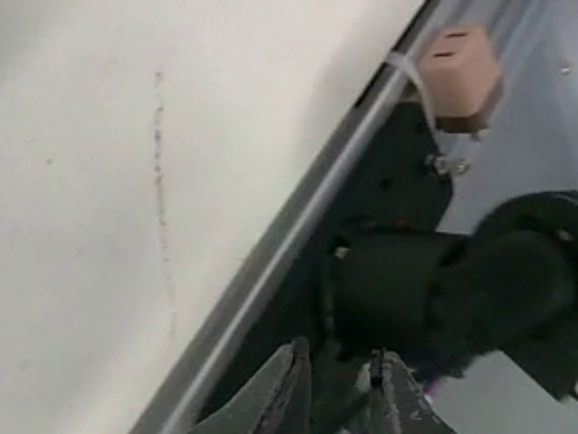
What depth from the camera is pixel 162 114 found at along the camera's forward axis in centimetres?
29.8

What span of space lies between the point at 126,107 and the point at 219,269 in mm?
76

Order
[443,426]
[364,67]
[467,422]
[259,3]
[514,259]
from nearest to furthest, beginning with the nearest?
[443,426], [514,259], [259,3], [364,67], [467,422]

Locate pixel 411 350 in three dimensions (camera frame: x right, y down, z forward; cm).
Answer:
(5.1, 5.5, 32.3)

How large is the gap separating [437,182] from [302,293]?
4.86 inches

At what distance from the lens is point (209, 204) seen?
31.8 cm

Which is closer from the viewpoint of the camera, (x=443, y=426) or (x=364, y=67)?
(x=443, y=426)

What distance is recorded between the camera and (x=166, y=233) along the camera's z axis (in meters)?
0.302

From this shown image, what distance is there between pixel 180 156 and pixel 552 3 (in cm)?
34.8

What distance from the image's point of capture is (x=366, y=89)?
40.3cm

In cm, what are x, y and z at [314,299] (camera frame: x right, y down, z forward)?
(1.2, 3.7, 35.2)

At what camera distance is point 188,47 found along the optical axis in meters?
0.305

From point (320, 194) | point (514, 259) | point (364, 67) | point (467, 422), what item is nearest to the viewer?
point (514, 259)

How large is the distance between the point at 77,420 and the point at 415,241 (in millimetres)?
152

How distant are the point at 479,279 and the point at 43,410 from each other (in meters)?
0.159

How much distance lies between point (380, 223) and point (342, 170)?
36 millimetres

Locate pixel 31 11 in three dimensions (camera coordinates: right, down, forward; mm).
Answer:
(-78, -63, 257)

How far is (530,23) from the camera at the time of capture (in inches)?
20.34

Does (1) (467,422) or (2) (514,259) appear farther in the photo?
(1) (467,422)

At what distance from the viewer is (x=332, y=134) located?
375mm

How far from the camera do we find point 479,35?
0.418 meters

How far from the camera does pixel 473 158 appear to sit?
468 mm
